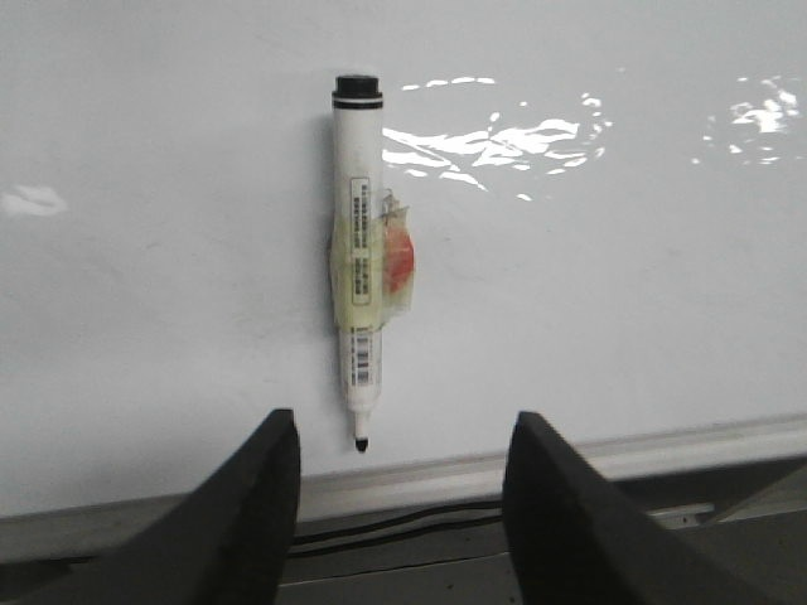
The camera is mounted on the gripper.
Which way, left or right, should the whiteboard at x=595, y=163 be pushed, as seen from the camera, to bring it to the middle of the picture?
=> left
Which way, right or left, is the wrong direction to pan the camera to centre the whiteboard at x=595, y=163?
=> left
